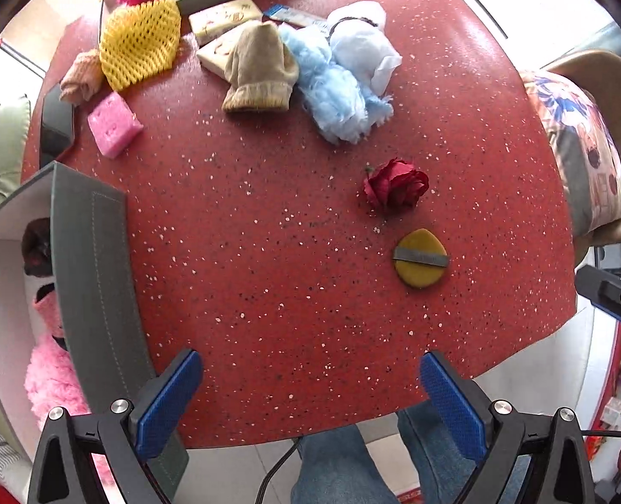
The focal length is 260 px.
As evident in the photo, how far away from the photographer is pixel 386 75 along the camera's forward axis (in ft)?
0.604

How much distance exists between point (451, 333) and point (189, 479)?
1.195 m

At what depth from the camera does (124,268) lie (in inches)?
7.37

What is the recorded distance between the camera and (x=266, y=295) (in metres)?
0.211

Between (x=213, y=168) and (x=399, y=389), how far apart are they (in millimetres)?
267

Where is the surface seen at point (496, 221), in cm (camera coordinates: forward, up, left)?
(23.3, 3.8, -20.0)

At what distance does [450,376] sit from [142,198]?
260mm

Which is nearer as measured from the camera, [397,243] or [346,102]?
[346,102]

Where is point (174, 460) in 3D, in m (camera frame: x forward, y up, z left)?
(0.166, -0.194, 0.131)

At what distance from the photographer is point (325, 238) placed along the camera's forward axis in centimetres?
21.7

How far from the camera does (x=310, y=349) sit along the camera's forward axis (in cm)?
21.3

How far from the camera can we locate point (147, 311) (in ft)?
0.662

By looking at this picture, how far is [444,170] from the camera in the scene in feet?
0.749

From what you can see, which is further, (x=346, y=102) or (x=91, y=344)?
(x=346, y=102)

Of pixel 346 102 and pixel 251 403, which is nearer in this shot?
pixel 346 102

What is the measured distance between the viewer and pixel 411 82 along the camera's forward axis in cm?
22.9

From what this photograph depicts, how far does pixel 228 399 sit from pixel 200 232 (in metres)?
0.152
